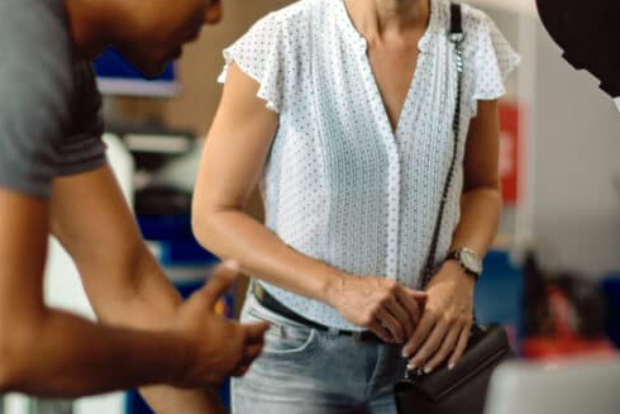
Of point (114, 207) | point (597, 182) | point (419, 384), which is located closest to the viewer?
point (114, 207)

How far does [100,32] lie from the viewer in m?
1.34

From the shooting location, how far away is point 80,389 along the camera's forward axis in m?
1.21

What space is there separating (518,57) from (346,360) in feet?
2.09

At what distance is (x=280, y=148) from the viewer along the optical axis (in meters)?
2.22

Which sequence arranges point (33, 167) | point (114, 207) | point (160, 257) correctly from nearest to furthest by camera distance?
point (33, 167) → point (114, 207) → point (160, 257)

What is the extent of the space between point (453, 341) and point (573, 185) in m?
8.13

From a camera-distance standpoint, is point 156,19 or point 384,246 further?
point 384,246

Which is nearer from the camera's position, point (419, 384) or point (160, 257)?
point (419, 384)

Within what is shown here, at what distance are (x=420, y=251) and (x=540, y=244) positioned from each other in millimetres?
7618

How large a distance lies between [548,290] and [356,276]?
7.42m

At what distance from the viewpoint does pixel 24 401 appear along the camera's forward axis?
5.13 m

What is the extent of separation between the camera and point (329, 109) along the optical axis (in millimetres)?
2180

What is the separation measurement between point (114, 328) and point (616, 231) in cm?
989

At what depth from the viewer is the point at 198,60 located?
6065 millimetres

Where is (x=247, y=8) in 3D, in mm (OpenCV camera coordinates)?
(-291, -926, 6383)

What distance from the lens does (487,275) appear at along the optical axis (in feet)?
24.5

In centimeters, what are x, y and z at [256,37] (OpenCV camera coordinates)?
(-8, -26, 213)

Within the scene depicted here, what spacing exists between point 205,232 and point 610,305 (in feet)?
28.1

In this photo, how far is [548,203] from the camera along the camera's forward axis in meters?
9.74

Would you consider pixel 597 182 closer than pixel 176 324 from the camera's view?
No

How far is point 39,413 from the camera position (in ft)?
16.9

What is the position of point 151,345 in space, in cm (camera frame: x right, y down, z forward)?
(-14, 13, 125)
